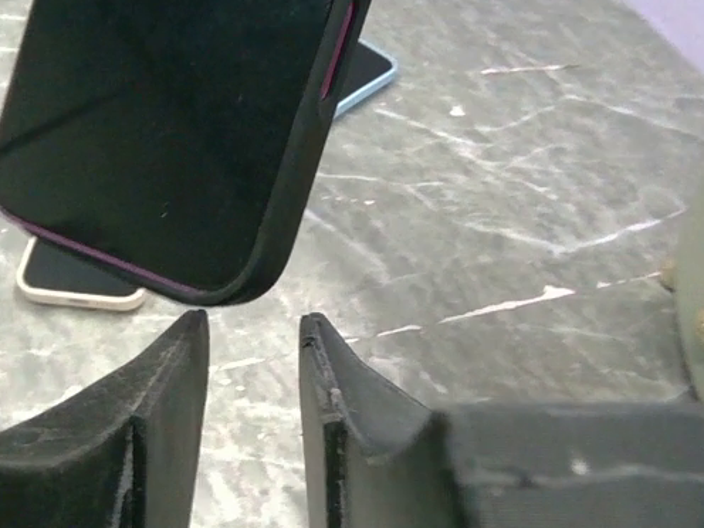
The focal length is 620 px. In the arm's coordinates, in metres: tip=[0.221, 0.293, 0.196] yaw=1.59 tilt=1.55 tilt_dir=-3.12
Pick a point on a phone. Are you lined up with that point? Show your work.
Phone: at (198, 14)
Going straight down, the gripper lands at: (254, 327)
Error right in the picture ~ -0.016 m
Error up in the picture ~ 0.030 m
Picture right, in the arm's axes = (cos(yaw), sin(yaw)) = (cos(1.59), sin(1.59)) = (-0.019, 1.000)
Picture up, in the arm's axes = (-sin(yaw), cos(yaw)) = (-1.000, -0.019)
Move = error right * picture right + error up * picture up = -0.016 * (-0.019, 1.000) + 0.030 * (-1.000, -0.019) = (-0.030, -0.017) m
Goal = tip + move = (0.221, 0.293) + (-0.030, -0.017) = (0.191, 0.276) m
Length of the move = sqrt((-0.030)**2 + (-0.017)**2) = 0.034 m
Lined up (within 0.02 m)? 0.034 >= 0.02, so no
